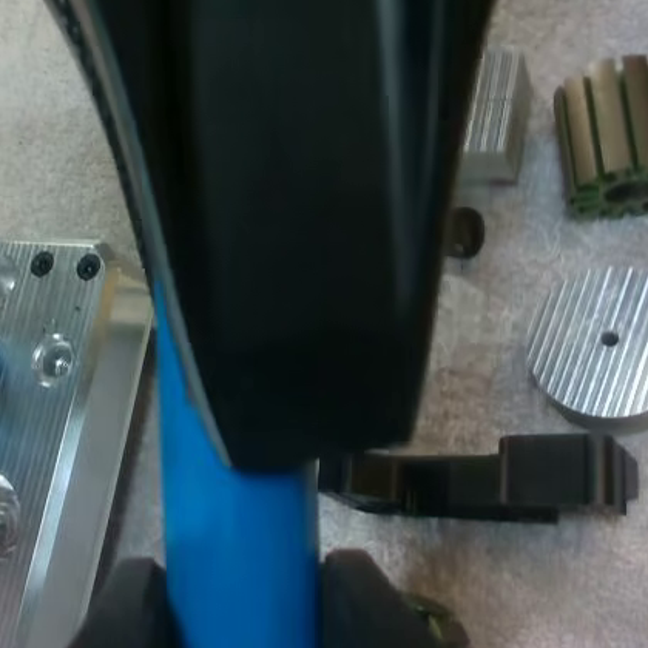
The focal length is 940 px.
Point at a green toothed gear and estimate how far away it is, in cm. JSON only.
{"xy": [617, 113], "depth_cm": 29.8}
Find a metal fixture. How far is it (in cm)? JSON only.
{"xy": [608, 332], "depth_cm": 29.1}
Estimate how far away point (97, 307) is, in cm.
33.6
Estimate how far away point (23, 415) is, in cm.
33.5
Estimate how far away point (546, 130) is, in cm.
34.2
